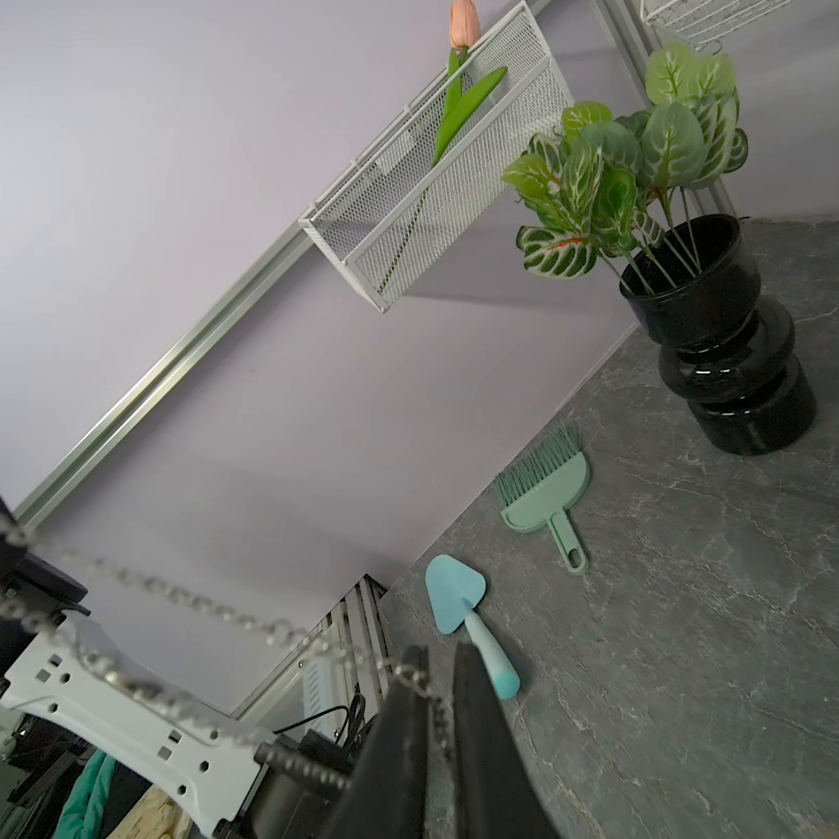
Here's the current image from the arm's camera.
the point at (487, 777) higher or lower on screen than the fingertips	Lower
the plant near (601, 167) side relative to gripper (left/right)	Right
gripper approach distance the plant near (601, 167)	0.287 m
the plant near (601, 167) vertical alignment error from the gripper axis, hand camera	Up by 0.082 m
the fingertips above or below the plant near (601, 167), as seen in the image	Below
